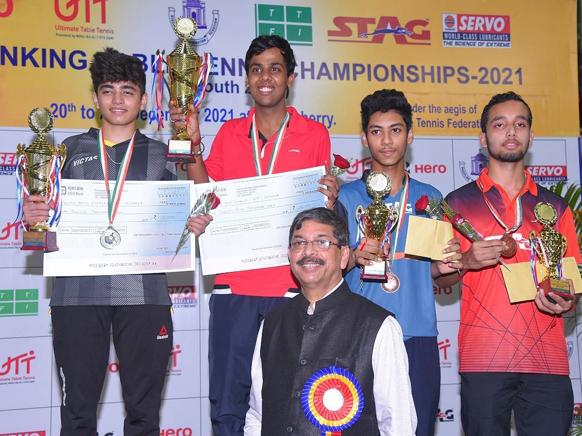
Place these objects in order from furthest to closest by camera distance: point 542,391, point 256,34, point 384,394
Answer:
point 256,34 > point 542,391 > point 384,394

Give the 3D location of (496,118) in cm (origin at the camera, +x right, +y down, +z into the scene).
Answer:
(105, -50, 320)

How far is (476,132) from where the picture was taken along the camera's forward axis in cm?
519

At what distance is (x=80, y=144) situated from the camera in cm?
316

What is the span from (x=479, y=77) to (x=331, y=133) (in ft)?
4.49

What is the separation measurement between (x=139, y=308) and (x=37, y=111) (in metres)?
1.07

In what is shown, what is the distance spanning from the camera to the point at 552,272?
2.90 meters

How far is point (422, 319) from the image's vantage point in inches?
118

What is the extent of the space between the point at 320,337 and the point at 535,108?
12.3 feet

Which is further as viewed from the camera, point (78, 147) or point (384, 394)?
point (78, 147)

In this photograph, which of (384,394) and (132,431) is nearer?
(384,394)

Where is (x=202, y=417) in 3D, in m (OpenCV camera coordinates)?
(-0.65, 1.47, 4.66)

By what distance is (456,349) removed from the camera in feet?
16.4

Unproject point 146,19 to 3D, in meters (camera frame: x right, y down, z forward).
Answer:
(-1.08, -1.49, 4.72)

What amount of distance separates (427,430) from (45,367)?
9.24 ft

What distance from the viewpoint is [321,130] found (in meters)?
3.41

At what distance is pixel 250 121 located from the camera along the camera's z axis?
3426mm

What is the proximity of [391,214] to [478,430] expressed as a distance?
3.54 feet

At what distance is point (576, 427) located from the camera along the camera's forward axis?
505 cm

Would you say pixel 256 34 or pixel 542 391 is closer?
pixel 542 391

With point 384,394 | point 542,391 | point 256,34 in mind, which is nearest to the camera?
point 384,394

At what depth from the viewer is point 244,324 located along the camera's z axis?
10.1ft

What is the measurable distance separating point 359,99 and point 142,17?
1773 millimetres
